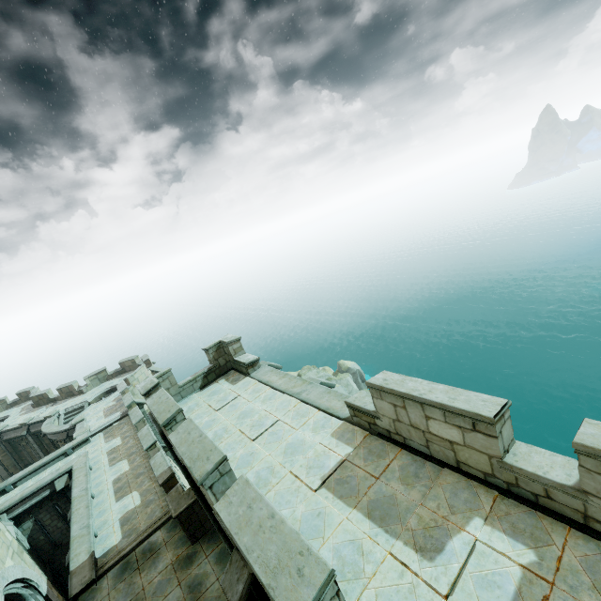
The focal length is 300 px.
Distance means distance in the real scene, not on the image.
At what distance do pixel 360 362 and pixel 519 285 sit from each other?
45.3m

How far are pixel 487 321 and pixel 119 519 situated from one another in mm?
68782

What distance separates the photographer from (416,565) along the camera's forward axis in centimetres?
418

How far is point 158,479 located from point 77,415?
2284cm

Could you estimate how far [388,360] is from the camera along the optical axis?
57.1m

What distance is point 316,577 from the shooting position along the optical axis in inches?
128

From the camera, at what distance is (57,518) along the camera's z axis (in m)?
18.5

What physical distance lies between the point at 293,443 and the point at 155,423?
6.02 m

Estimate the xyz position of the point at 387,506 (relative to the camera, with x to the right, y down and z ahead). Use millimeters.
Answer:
(1478, 3507, 5113)

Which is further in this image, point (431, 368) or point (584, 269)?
point (584, 269)

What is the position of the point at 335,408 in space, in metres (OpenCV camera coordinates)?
(0.93, 2.86, 7.93)

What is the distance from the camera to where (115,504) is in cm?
1480

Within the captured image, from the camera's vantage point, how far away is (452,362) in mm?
51094

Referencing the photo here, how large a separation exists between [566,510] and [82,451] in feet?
87.5

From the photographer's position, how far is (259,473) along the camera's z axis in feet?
22.2

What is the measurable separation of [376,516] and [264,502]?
2.03 meters

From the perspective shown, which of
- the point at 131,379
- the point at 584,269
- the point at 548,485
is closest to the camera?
the point at 548,485

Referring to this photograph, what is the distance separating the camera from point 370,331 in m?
75.5

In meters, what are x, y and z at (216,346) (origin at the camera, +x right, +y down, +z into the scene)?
(-3.49, 1.89, 12.48)

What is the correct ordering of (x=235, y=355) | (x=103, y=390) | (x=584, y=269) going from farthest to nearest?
(x=584, y=269) > (x=103, y=390) > (x=235, y=355)

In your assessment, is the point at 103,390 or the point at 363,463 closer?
the point at 363,463

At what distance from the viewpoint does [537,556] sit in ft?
12.7
